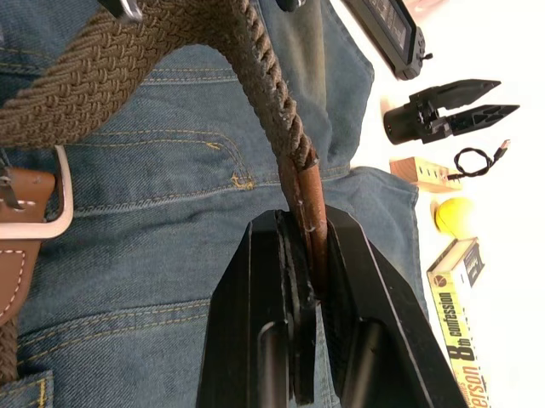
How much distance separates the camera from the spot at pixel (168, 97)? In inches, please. 8.3 in
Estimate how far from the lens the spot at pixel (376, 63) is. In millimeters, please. 484 mm
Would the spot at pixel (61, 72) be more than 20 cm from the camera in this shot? no
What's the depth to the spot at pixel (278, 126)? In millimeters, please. 70 mm
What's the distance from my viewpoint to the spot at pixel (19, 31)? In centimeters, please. 15.6 cm
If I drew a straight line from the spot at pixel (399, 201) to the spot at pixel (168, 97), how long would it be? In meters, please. 0.317 m
